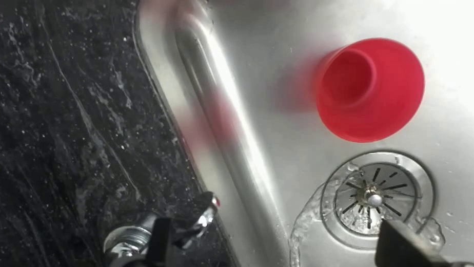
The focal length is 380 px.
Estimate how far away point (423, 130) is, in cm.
37.1
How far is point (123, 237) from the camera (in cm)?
25.5
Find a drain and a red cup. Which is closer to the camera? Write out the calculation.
Drain: at (379, 187), depth ≈ 41.6 cm
Red cup: at (370, 83), depth ≈ 35.5 cm
Depths: 35.5 < 41.6
Closer: red cup
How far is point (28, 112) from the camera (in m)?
0.262
